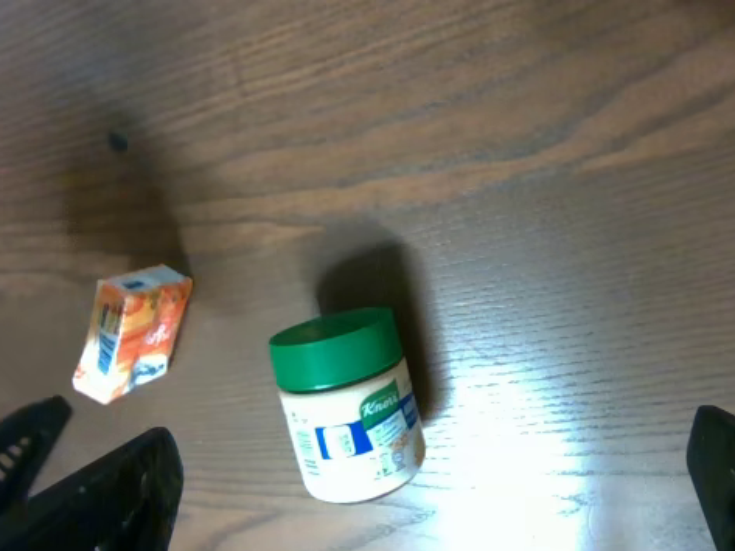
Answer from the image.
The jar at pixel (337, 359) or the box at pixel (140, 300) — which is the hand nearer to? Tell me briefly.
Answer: It's the jar that's closer.
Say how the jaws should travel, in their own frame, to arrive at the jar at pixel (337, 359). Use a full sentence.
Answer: You'd move 3.9 cm to the left, 5.9 cm down and 12.2 cm forward.
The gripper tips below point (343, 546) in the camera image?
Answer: No.
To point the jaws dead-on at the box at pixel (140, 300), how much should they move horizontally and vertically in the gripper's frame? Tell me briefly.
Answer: It's 15.8 cm to the left and 5.7 cm down.
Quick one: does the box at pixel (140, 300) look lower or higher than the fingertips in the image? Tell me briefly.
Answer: The box at pixel (140, 300) is higher in the image.
